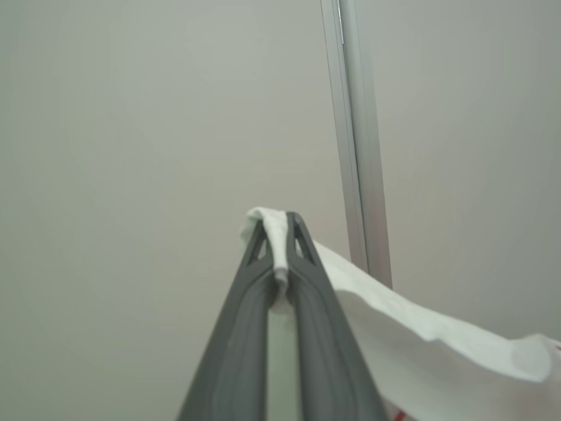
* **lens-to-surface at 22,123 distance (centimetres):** 34.4
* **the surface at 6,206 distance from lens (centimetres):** 34.8
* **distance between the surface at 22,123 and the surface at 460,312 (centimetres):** 72.7
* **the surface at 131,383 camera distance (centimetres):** 40.0
